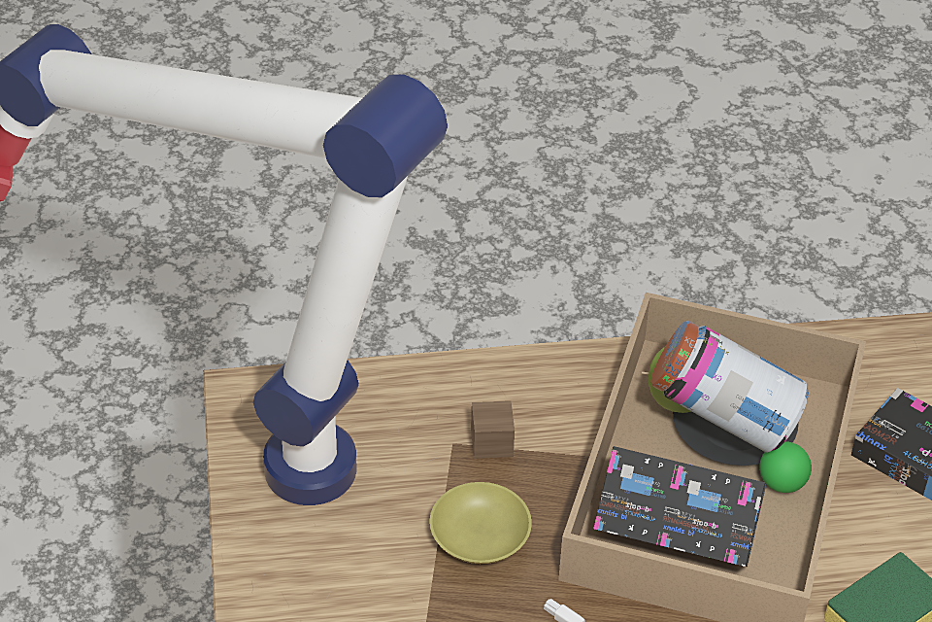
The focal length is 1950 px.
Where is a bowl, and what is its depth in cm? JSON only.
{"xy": [481, 522], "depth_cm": 213.0}
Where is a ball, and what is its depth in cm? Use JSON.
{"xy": [785, 467], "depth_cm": 212.9}
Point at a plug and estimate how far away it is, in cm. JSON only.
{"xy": [562, 612], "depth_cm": 203.6}
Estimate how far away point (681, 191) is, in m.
3.853
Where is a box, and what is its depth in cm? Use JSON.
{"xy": [680, 505], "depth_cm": 205.2}
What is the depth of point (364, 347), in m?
3.538
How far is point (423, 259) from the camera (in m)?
3.704
